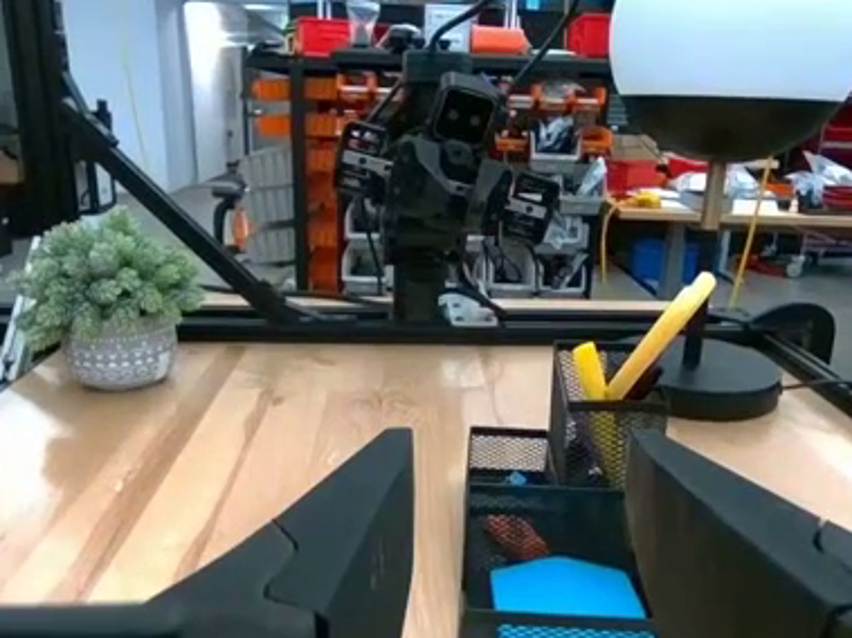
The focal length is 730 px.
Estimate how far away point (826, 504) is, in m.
0.473
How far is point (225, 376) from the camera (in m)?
0.660
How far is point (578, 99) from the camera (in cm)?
215.9
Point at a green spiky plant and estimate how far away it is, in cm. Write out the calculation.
Pixel: (111, 286)
Edge pixels: (94, 222), (116, 333)
Size in the image = √((116 − 94)² + (333 − 222)²) = 113 px
Real size ≈ 9.2 cm
Depth = focal length × real size / size in the image = 730 × 9.2 / 113 = 59.4 cm
